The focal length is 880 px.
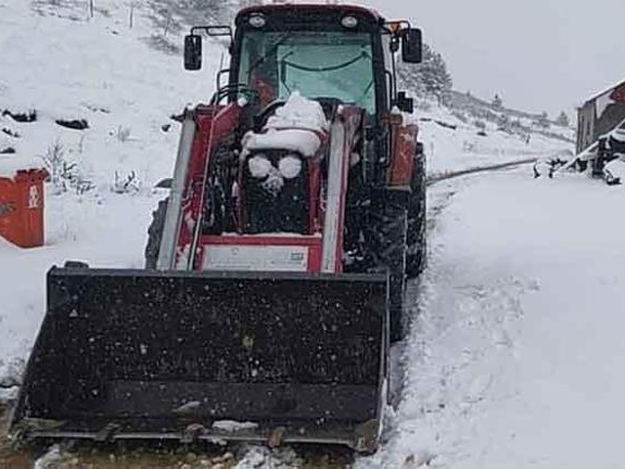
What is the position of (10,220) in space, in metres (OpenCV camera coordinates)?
(-2.74, -0.12, 7.91)

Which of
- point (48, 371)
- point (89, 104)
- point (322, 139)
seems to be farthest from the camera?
point (89, 104)

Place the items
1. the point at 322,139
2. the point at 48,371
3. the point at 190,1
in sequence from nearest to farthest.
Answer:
the point at 48,371 → the point at 322,139 → the point at 190,1

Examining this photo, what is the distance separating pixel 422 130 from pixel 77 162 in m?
21.4

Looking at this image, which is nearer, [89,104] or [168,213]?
[168,213]

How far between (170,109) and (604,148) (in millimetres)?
10889

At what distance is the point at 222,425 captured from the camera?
444 cm

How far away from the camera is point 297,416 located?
456 cm

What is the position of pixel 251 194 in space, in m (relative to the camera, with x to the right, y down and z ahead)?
(-0.39, -0.25, 5.59)

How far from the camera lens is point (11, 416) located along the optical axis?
4330 millimetres

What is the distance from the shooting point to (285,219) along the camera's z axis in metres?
5.57

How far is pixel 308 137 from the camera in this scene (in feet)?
17.9

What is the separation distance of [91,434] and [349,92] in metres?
3.59

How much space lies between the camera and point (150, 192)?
1305cm

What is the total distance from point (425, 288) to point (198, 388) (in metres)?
3.35

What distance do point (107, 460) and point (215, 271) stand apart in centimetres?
113

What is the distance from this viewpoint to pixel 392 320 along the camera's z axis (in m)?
5.86

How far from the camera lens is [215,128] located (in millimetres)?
5681

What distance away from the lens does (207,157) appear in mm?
5671

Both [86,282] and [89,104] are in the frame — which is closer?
[86,282]

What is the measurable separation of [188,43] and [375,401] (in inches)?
145

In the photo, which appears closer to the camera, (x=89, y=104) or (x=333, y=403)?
(x=333, y=403)

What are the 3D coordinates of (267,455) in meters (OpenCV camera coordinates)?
(-0.22, 1.08, 4.30)
